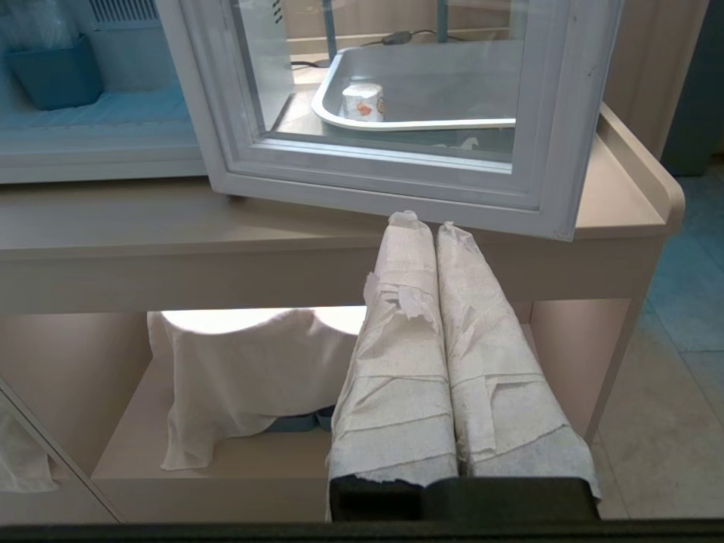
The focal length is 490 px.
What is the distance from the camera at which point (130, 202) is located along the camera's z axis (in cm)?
58.1

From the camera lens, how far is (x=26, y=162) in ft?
1.967

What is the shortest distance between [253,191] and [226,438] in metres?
0.544

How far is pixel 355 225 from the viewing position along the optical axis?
50.7 centimetres

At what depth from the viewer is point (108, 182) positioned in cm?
61.9

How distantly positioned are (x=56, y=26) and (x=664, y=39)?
107.6 centimetres

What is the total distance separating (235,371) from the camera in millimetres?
801

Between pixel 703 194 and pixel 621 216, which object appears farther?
pixel 703 194

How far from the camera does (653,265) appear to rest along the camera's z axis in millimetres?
504

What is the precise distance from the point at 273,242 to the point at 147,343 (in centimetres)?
67.8

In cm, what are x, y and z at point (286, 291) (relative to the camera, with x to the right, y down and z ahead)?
(-8.3, 2.2, 55.2)

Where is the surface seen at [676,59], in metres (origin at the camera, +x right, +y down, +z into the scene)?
(0.665, -0.449, 0.994)

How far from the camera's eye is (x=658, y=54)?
991 millimetres

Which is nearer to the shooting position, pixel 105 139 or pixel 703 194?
pixel 105 139

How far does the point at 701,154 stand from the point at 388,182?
7.545ft

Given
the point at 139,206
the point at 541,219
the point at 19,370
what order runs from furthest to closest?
the point at 19,370 → the point at 139,206 → the point at 541,219

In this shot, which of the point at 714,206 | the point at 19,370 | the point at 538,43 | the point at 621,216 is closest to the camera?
the point at 538,43

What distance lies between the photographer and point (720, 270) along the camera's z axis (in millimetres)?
1638

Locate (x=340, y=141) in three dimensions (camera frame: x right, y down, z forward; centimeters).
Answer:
(-2.3, -13.9, 52.8)

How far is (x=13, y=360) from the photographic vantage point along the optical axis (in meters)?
0.725

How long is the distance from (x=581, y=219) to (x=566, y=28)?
20.7cm

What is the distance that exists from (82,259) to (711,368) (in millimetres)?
1596

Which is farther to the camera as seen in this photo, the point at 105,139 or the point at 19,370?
the point at 19,370
